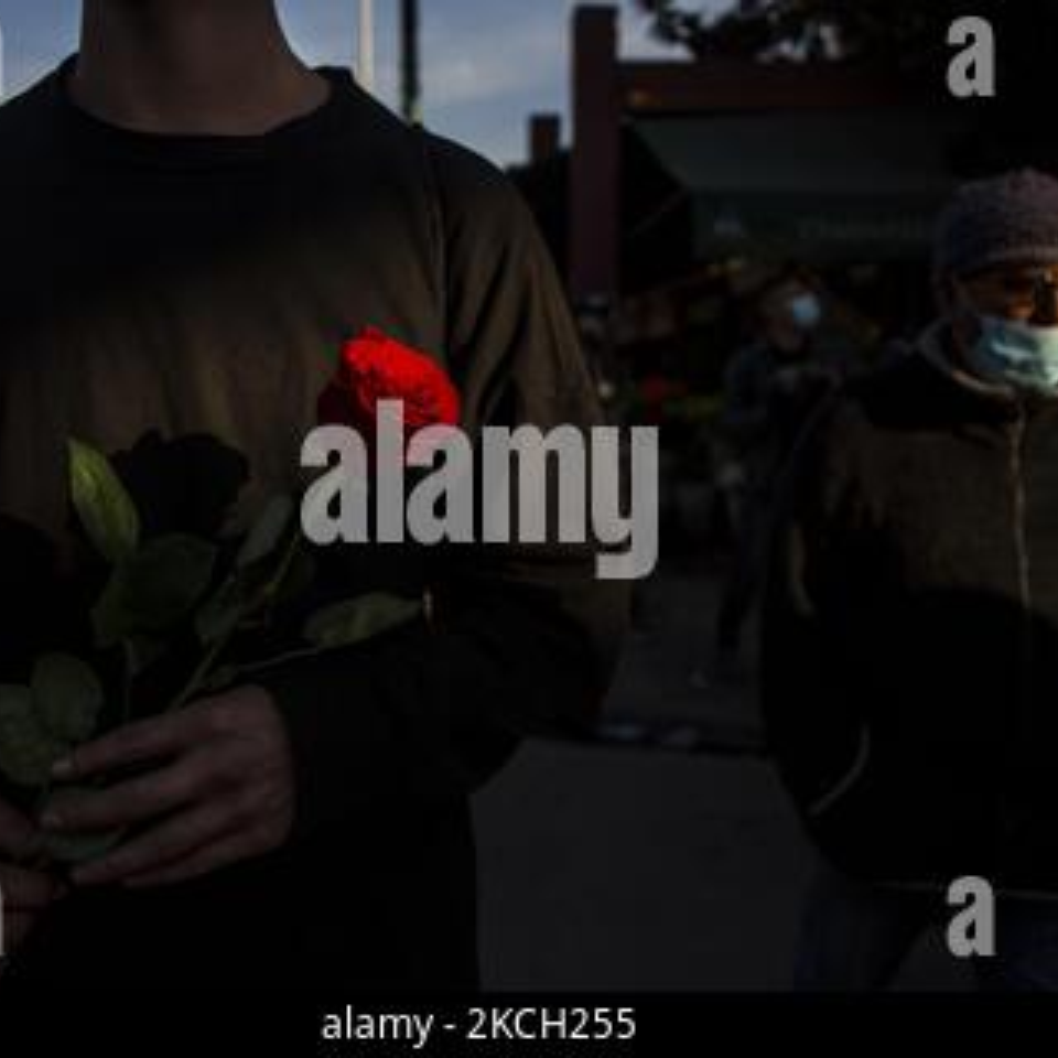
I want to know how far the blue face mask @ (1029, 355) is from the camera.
8.7 ft
